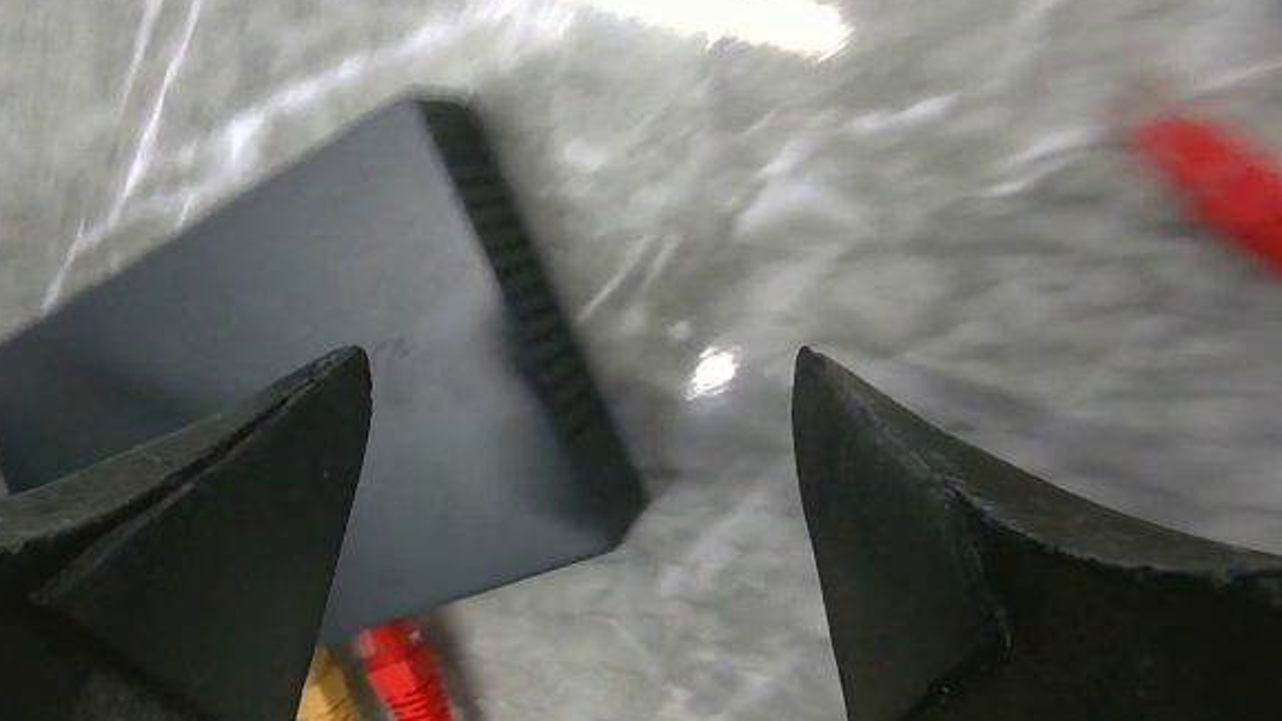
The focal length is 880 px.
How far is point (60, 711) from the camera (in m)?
0.068
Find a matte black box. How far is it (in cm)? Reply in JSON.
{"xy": [384, 247], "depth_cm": 17.8}
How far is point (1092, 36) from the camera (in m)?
0.153
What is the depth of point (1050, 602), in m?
0.062
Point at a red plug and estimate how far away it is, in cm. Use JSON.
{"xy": [1227, 180], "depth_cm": 14.3}
